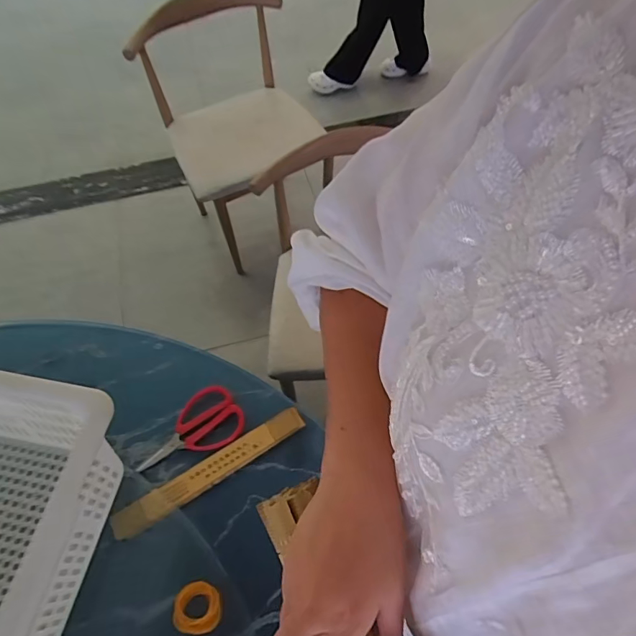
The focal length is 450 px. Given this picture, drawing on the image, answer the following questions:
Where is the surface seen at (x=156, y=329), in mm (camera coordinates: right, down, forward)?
(-596, 41, 1655)

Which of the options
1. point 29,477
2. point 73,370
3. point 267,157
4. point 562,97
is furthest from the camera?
point 267,157

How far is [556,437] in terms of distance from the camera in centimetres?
19.0

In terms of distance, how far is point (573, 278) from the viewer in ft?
0.588

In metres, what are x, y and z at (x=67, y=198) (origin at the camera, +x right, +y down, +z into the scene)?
(-1.099, -0.524, 1.971)

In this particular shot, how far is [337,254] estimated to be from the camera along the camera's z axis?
0.350 meters

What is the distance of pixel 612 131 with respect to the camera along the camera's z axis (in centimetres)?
16.7

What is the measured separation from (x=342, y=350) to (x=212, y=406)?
0.371 meters

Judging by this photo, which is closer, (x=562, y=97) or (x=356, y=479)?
(x=562, y=97)

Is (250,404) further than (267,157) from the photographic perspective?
No

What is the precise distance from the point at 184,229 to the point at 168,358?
149.2cm

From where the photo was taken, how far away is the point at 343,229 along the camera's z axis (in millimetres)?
343

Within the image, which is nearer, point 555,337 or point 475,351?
point 555,337

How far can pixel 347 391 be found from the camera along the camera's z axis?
32.1 centimetres

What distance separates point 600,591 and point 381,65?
280.4 centimetres

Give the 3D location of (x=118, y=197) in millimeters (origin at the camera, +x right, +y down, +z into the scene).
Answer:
(-887, -535, 1991)

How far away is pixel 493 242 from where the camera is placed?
209mm

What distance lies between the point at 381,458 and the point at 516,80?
220 mm

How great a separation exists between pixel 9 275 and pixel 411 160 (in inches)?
78.17

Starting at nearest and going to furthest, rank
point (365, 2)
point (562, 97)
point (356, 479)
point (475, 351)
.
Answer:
1. point (562, 97)
2. point (475, 351)
3. point (356, 479)
4. point (365, 2)

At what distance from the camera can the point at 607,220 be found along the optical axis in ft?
0.556

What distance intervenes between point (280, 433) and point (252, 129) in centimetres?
116.4

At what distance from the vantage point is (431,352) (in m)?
0.241
